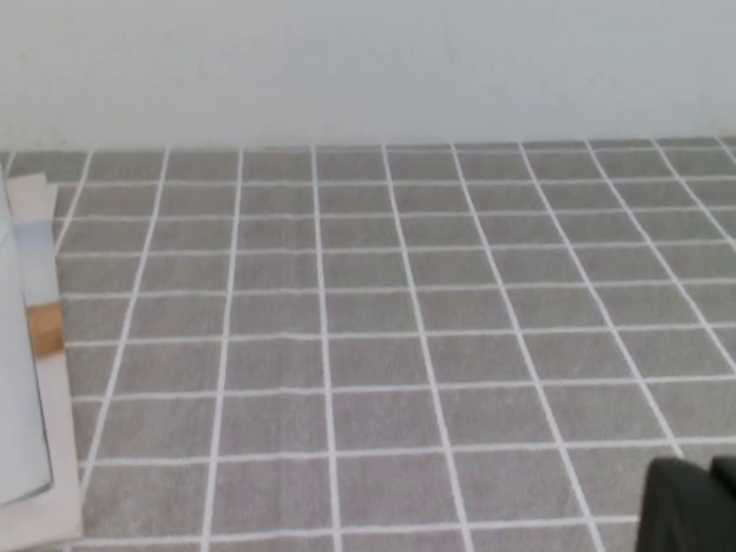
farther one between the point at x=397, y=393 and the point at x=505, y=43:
The point at x=505, y=43
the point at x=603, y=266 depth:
48.1 centimeters
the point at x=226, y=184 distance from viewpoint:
53.5 centimeters
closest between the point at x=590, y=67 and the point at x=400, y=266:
The point at x=400, y=266
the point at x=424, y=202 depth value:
53.1 centimeters
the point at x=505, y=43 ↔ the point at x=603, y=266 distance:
16.9 centimeters
